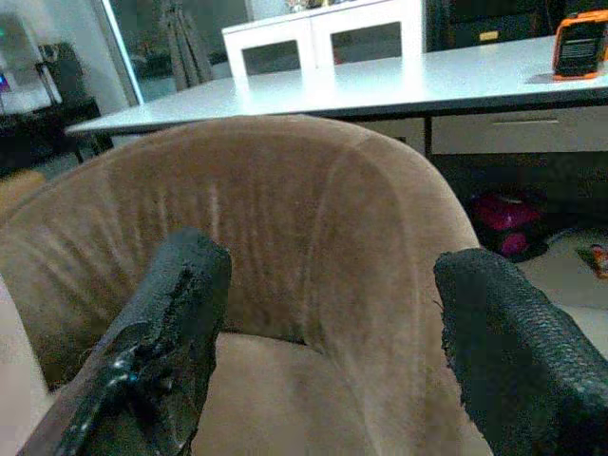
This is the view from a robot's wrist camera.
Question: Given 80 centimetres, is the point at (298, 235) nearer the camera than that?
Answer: Yes.

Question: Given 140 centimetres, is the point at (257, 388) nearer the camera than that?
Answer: Yes.

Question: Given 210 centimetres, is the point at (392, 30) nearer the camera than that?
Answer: Yes.

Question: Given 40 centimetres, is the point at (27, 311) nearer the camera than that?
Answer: No.

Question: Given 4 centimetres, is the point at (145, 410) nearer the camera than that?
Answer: No.

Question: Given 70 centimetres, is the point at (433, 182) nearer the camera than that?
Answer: Yes.

